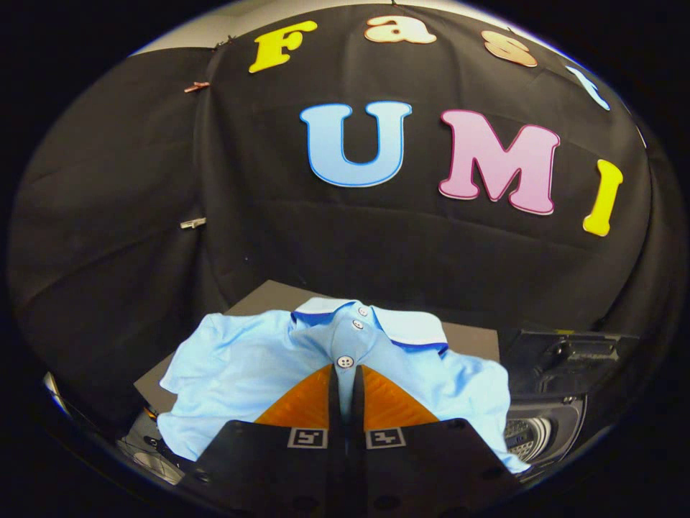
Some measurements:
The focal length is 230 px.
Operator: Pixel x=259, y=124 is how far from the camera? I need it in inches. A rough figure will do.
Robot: 25
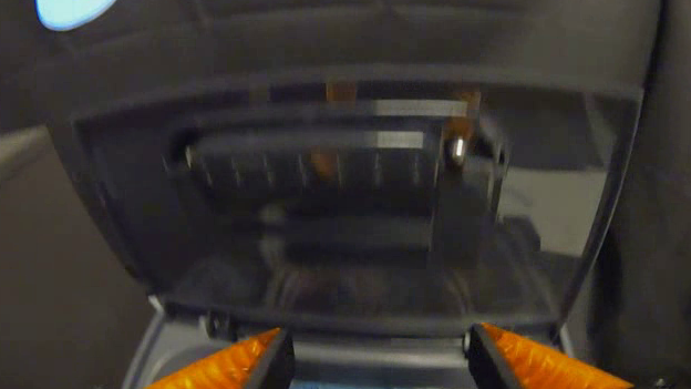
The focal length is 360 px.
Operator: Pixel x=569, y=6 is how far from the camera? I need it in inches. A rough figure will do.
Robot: 20
